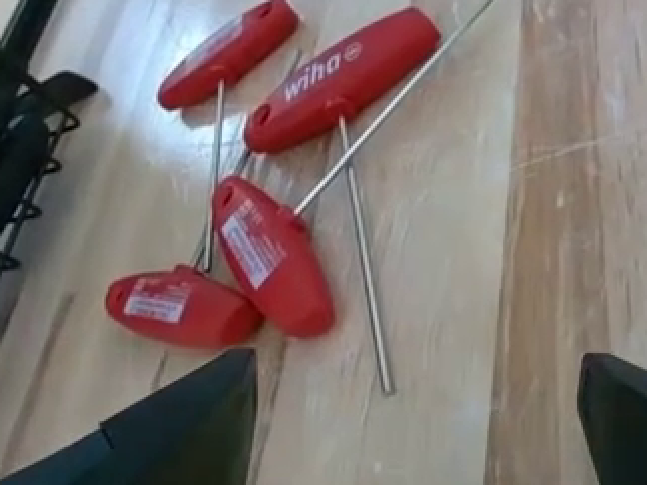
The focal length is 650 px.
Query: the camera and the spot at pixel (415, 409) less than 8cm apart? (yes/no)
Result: no
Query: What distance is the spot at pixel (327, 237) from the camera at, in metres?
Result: about 0.207m
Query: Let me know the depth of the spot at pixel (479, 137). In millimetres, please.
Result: about 185mm
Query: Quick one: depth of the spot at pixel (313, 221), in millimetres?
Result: about 214mm
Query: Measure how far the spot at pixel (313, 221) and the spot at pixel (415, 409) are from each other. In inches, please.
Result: about 3.1in
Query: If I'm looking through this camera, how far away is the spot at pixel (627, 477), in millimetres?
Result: about 86mm
